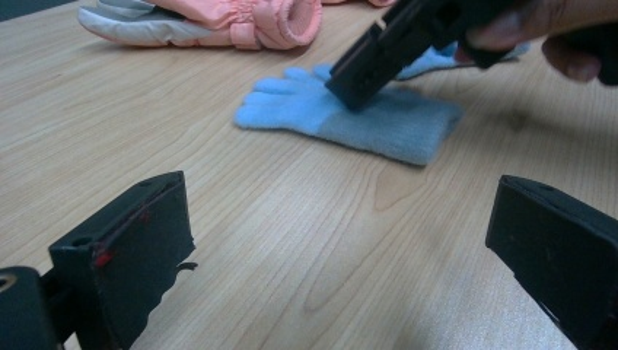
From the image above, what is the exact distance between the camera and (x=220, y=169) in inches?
6.96

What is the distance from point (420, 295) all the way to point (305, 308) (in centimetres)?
4.6

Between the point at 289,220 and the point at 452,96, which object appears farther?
the point at 452,96

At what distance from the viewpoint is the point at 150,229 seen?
0.074 meters

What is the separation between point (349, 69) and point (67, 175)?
0.551 feet

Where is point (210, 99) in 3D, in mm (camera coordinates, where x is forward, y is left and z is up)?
(228, 71, 55)

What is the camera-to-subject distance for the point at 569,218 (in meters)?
0.063

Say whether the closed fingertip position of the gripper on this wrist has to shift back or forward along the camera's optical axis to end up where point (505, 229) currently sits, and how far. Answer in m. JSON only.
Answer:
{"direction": "back", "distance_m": 0.034}

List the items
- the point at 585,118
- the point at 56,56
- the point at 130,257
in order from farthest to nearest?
the point at 56,56 > the point at 585,118 > the point at 130,257

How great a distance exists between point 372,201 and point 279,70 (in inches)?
5.88

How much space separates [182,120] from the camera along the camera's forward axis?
211 millimetres

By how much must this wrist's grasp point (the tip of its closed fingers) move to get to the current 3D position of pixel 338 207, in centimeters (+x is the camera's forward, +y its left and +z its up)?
(4.3, -0.5, -0.9)

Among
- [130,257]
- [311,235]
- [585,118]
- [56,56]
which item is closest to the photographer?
[130,257]

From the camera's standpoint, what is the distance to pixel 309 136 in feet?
0.643

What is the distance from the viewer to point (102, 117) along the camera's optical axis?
0.216 metres

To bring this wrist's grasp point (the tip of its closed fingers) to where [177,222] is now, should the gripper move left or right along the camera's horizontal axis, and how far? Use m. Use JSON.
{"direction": "left", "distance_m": 0.045}

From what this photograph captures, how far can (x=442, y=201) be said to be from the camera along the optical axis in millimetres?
157

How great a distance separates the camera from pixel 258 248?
0.141 meters

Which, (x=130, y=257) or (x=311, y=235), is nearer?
(x=130, y=257)

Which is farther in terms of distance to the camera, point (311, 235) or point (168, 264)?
point (311, 235)

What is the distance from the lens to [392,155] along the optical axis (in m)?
0.174

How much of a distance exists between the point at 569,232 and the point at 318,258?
0.300 ft

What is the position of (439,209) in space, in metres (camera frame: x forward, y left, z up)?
(0.154, -0.064, -0.017)

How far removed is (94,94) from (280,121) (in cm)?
15.5

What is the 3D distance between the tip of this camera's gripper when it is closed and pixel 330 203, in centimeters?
4.5

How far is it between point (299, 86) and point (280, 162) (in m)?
0.066

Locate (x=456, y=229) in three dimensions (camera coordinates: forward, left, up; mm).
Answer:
(145, -68, -25)
